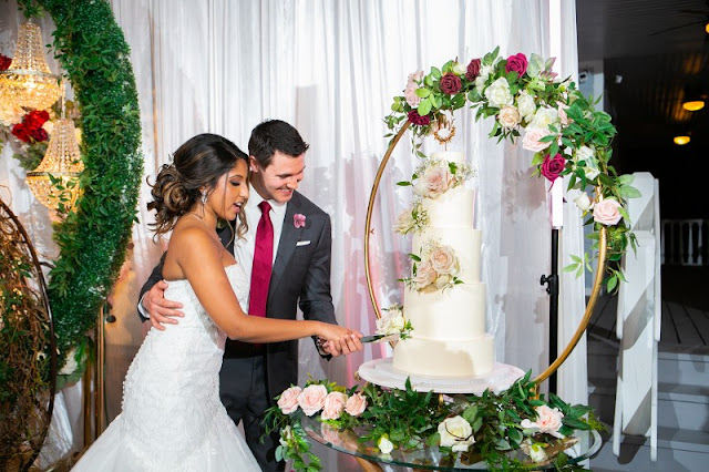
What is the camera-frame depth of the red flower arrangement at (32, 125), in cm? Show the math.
Opposite edges: (11, 132), (47, 132)
True size across the line of sight ≈ 22.7 cm
Apparent size = 47 - 11 = 36 px
Focal length ≈ 730 px
Distance = focal length · true size / apparent size = 730 · 22.7 / 36 = 460.3 cm
